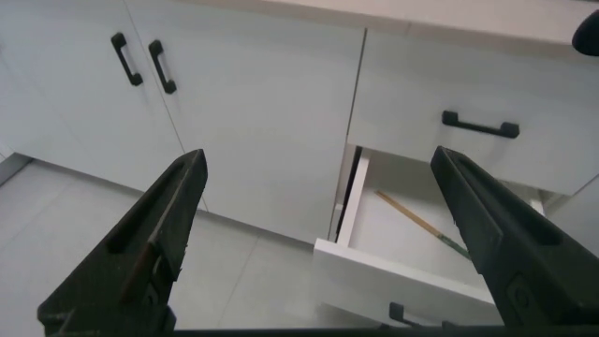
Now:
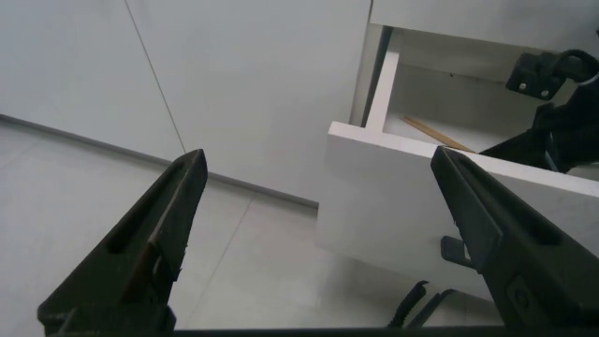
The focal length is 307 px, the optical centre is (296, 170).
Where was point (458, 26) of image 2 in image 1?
[406, 154]
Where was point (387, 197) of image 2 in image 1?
[353, 281]
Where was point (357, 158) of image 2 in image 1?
[333, 262]
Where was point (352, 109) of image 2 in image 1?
[336, 192]
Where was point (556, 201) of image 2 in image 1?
[448, 296]
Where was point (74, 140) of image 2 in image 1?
[104, 182]
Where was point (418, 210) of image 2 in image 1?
[373, 289]
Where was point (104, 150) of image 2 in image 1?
[130, 191]
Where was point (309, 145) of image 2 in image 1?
[304, 208]
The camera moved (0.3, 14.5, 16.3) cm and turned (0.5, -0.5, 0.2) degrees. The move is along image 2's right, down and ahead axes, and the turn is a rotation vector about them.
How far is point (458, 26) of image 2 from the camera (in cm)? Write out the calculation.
Same point in image 1: (406, 154)
Lens distortion: small
Without the rotation = (406, 154) rotated by (-0.5, 0.5, -0.2) degrees = (409, 156)
Disparity in y = 156 - 26 = 130 px
Pixels from centre = 156 - 170 = -14 px
Depth = (focal length × move down - pixels from centre × move ahead) / disparity = (307 × 14.5 - (-14) × 16.3) / 130 = (4451.5 - (-228.2)) / 130 = 4679.7 / 130 = 36.0 cm
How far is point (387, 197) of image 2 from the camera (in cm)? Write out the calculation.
Same point in image 1: (353, 281)
Lens distortion: small
Without the rotation = (353, 281) rotated by (-0.5, 0.5, -0.2) degrees = (356, 284)
Disparity in y = 284 - 197 = 87 px
Pixels from centre = 284 - 170 = 114 px
Depth = (focal length × move down - pixels from centre × move ahead) / disparity = (307 × 14.5 - 114 × 16.3) / 87 = (4451.5 - 1858.2) / 87 = 2593.3 / 87 = 29.8 cm
